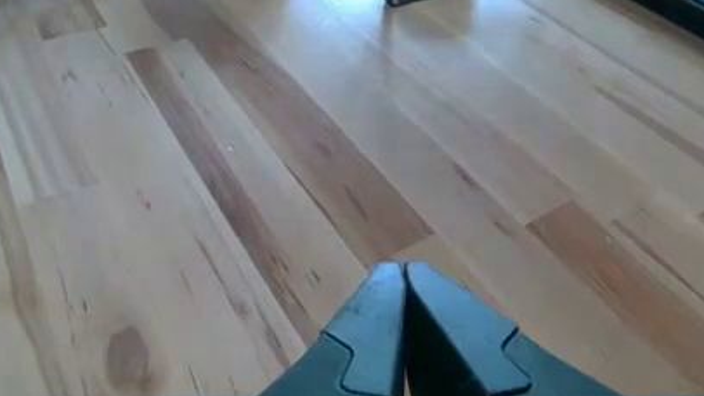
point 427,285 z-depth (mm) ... 91
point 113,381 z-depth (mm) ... 223
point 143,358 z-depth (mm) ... 230
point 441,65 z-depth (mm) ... 396
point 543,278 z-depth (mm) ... 273
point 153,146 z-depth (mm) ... 318
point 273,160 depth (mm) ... 317
